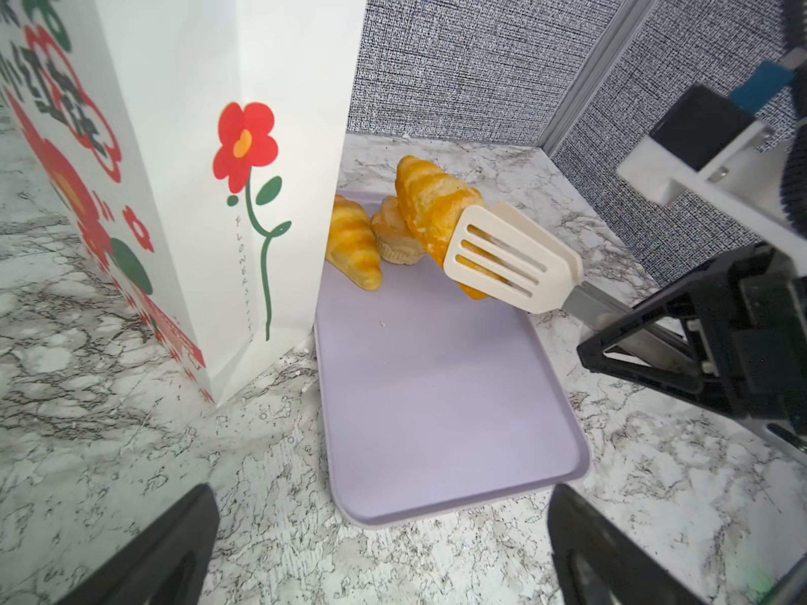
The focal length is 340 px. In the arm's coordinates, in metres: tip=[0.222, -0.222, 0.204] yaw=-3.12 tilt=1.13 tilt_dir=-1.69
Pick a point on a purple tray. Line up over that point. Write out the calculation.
Purple tray: pixel (430, 392)
Going straight down, the gripper lands at: (301, 554)
Error right in the image ≈ 0.115 m
Error up in the image ≈ 0.128 m
Image right, in the arm's axes = (cos(yaw), sin(yaw)) = (cos(-3.12), sin(-3.12)) = (-1.000, -0.022)
Image up, in the arm's axes = (-sin(yaw), cos(yaw)) = (0.022, -1.000)
Move = error right * image right + error up * image up = 0.115 * (-1.000, -0.022) + 0.128 * (0.022, -1.000) = (-0.112, -0.131) m
New position = tip + move = (0.222, -0.222) + (-0.112, -0.131) = (0.110, -0.353) m
Length of the move = sqrt((-0.112)^2 + (-0.131)^2) = 0.172 m
Already lined up (within 0.02 m)? 0.172 >= 0.02, so no
